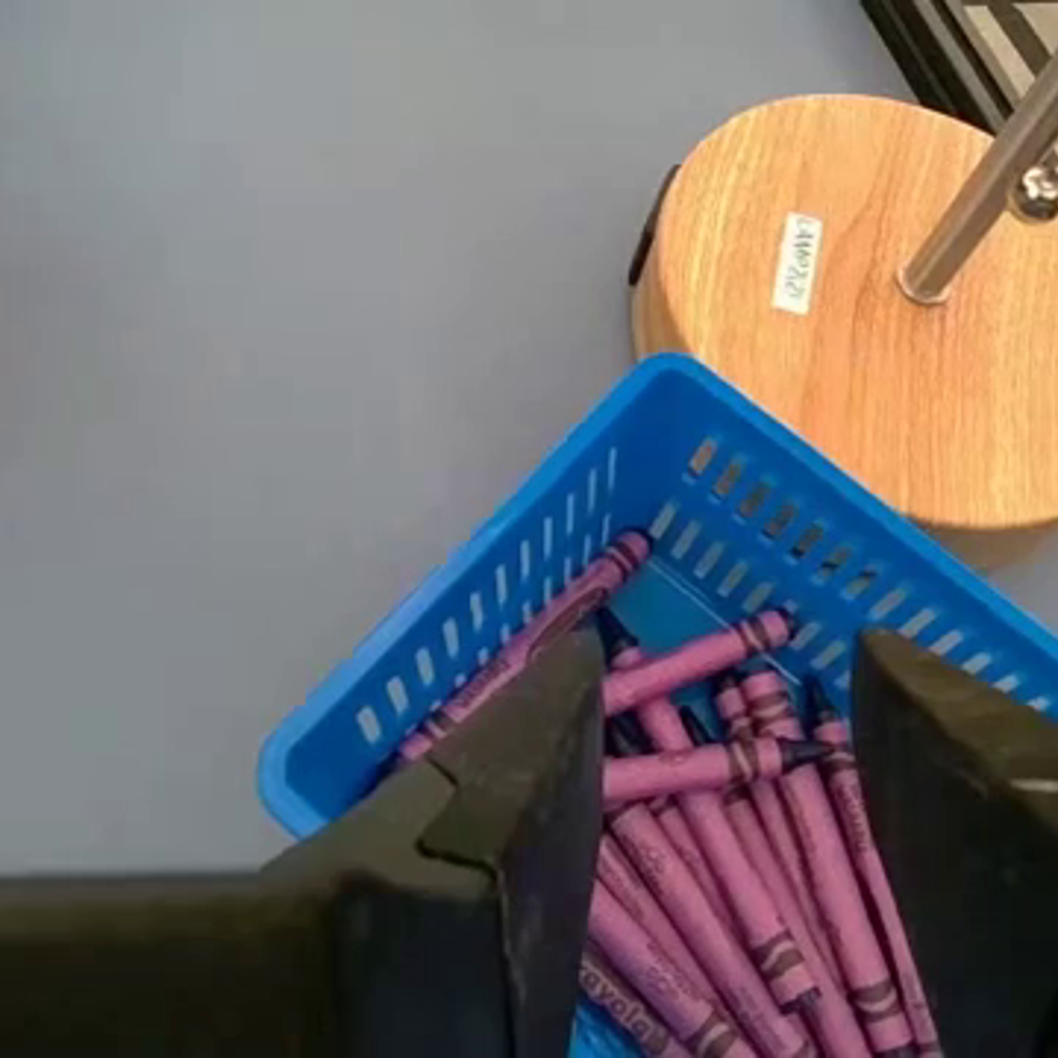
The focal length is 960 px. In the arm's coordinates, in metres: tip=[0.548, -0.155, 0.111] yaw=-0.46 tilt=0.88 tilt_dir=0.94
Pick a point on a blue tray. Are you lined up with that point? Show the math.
Blue tray: pixel (580, 592)
Spot straight below the gripper: (582, 852)
Gap right in the image ≈ -0.004 m
Gap up in the image ≈ 0.051 m
Image right, in the arm's axes = (cos(yaw), sin(yaw)) = (cos(-0.46), sin(-0.46)) = (0.896, -0.444)
Image up, in the arm's axes = (-sin(yaw), cos(yaw)) = (0.444, 0.896)
Move = gap right * image right + gap up * image up = -0.004 * (0.896, -0.444) + 0.051 * (0.444, 0.896) = (0.019, 0.047) m
Target = tip + move = (0.548, -0.155) + (0.019, 0.047) = (0.567, -0.108) m
Length of the move = sqrt(0.019^2 + 0.047^2) = 0.051 m
Lined up (within 0.02 m)? 0.051 >= 0.02, so no
